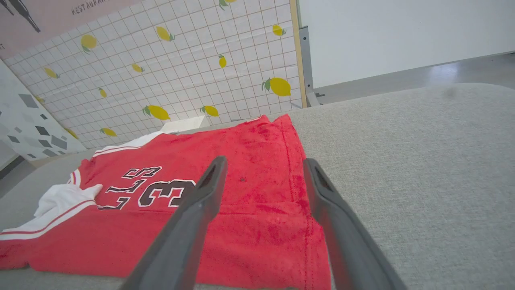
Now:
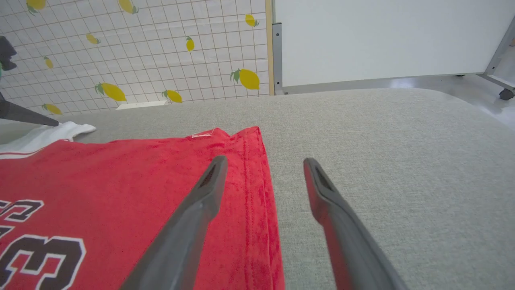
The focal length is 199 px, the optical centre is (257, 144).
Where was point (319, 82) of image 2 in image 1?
[353, 79]
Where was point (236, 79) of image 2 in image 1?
[268, 88]
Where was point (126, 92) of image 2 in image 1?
[169, 111]
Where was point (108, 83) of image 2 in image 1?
[154, 105]
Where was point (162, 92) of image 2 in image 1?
[200, 108]
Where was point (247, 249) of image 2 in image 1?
[311, 269]
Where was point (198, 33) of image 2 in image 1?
[229, 50]
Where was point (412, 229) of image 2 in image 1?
[474, 247]
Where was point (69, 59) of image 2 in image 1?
[119, 88]
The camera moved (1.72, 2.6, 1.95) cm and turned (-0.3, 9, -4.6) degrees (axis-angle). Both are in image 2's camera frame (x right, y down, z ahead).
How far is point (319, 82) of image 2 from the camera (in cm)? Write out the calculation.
Match in image 1: (353, 79)
Lens distortion: small
Corrected for the turn = (353, 79) rotated by (0.3, -9, 4.6) degrees = (322, 88)
Disparity in y = 88 − 82 = 6 px, too small to triangulate
Estimated depth ≈ 103.1 cm
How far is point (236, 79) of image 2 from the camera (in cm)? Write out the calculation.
Match in image 1: (268, 88)
Lens distortion: small
Corrected for the turn = (268, 88) rotated by (0.3, -9, 4.6) degrees = (241, 87)
Disparity in y = 87 − 79 = 8 px, too small to triangulate
Estimated depth ≈ 83.5 cm
